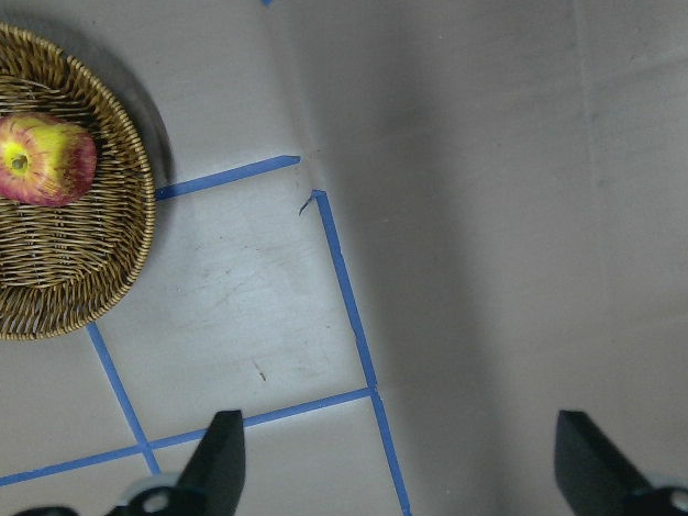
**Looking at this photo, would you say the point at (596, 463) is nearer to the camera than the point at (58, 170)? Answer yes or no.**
yes

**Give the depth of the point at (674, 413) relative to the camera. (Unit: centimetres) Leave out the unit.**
51.9

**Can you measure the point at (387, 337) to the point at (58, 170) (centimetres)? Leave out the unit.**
30.6

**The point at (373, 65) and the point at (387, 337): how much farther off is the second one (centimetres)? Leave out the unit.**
6.9

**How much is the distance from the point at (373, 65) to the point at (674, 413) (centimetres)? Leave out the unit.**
46.1

